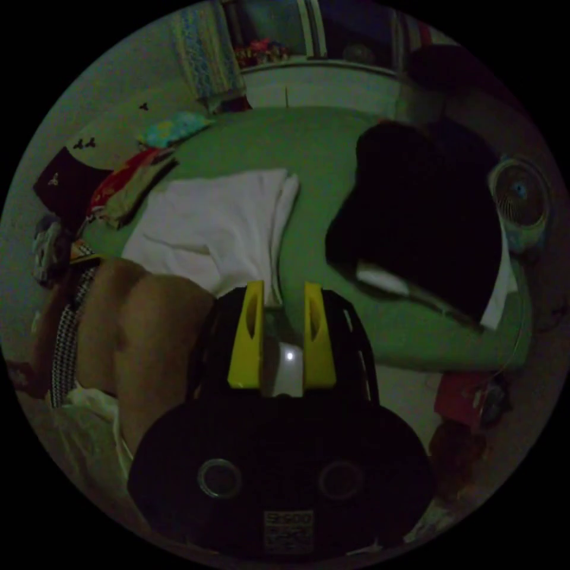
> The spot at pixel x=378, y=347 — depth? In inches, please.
The z-distance from the camera to the spot at pixel x=378, y=347 is 8.8 in.
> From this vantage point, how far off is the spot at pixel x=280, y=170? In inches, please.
From where the picture was taken, the spot at pixel x=280, y=170 is about 13.5 in away.
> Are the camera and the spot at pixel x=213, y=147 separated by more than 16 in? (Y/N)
Y.
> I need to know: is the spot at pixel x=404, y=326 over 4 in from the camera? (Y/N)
Y.
